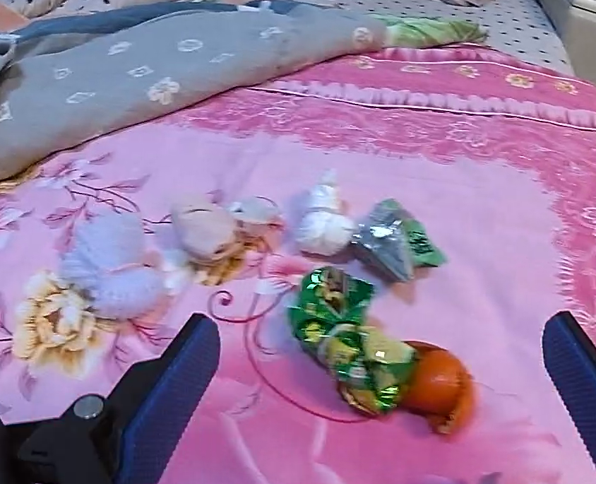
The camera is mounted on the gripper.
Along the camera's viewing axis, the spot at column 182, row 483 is 0.218 meters out.
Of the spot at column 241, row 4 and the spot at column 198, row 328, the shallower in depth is the spot at column 198, row 328.
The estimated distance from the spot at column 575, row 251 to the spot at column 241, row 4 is 0.883 meters.
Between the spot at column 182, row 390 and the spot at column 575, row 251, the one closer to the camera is the spot at column 182, row 390.
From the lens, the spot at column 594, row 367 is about 0.078 meters away.
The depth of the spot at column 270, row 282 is 0.342 meters.
